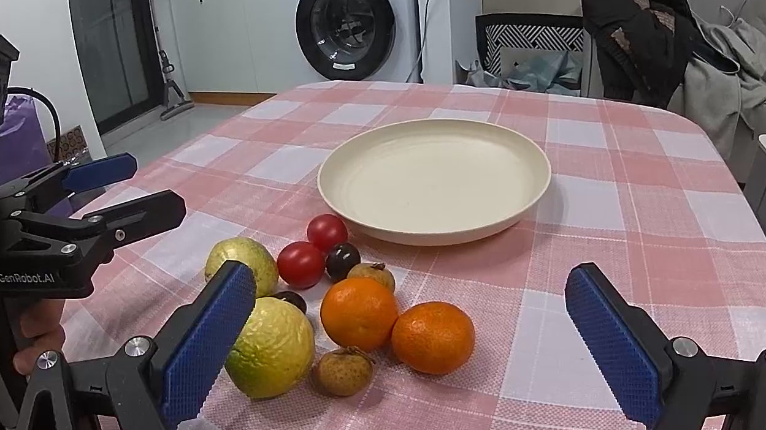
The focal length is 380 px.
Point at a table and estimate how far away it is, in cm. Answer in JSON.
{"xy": [639, 168], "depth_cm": 34.0}
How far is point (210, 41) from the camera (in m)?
2.162
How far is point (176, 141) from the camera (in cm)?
191.4
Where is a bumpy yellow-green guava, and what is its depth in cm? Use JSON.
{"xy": [274, 345], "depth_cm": 15.3}
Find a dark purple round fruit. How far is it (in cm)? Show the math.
Pixel: (343, 261)
Edge pixels: (327, 275), (355, 247)
Size in pixels = √((355 - 327)² + (275 - 247)²) = 40 px
Physical size ≈ 2.7 cm
Depth = focal length × physical size / size in pixels = 380 × 2.7 / 40 = 25.6 cm
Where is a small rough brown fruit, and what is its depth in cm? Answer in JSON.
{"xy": [343, 372], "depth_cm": 16.1}
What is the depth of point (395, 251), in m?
0.273
